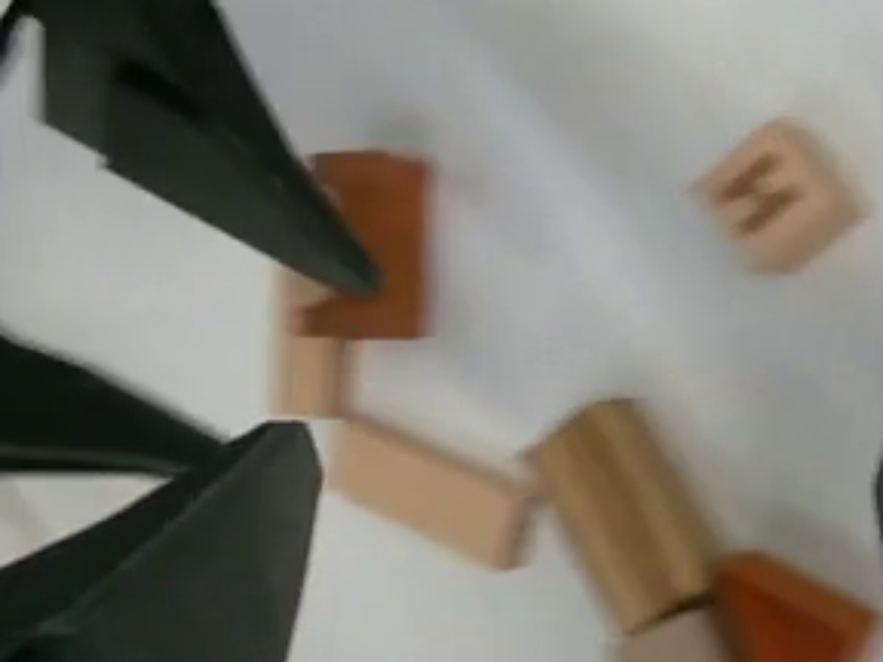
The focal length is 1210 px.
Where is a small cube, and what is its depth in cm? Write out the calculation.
Pixel: (780, 197)
Endpoints: (742, 144), (818, 252)
Span in pixels = √((818 − 742)² + (252 − 144)²) = 132 px
True span ≈ 3.5 cm
Depth = focal length × true span ÷ span in pixels = 1210 × 3.5 ÷ 132 = 32.1 cm
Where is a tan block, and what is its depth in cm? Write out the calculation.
Pixel: (473, 507)
Endpoints: (417, 531), (447, 454)
Span in pixels = √((447 − 417)² + (531 − 454)²) = 83 px
True span ≈ 2.7 cm
Depth = focal length × true span ÷ span in pixels = 1210 × 2.7 ÷ 83 = 39.4 cm
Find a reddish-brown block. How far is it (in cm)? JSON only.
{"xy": [801, 629], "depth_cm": 30.9}
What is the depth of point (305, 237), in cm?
24.3
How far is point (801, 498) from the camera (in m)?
0.336
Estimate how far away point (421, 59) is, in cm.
40.4
